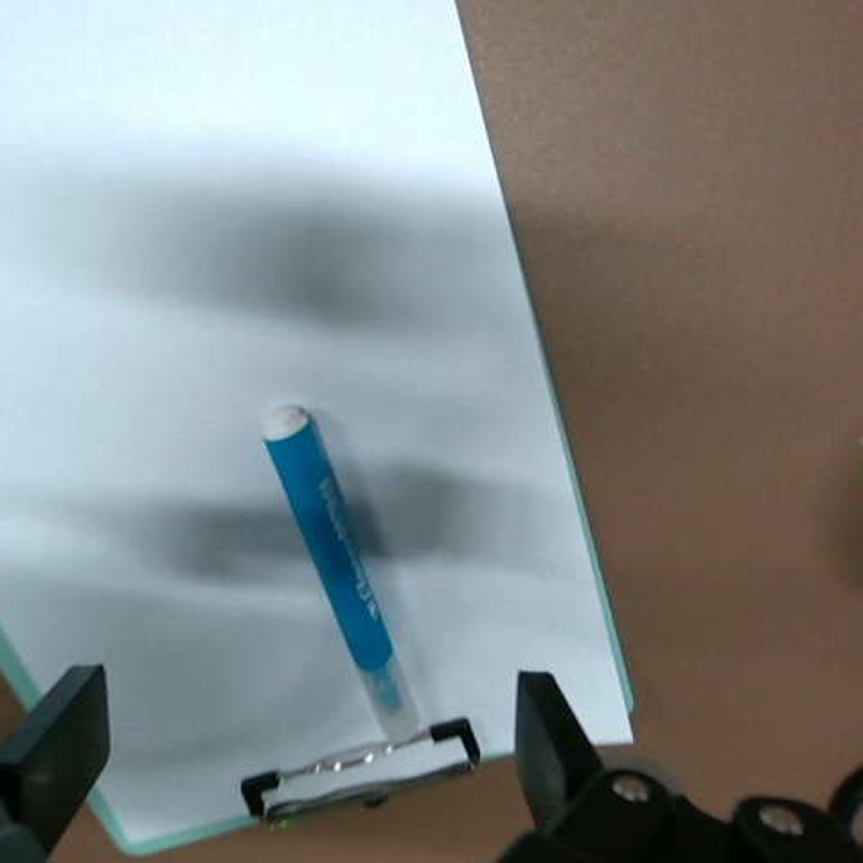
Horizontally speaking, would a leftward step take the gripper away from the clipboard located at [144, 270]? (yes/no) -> No.
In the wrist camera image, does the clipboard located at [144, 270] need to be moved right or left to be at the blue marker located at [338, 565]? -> right
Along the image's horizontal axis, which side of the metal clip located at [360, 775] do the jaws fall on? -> left
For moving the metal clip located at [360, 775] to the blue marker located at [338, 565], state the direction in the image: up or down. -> up
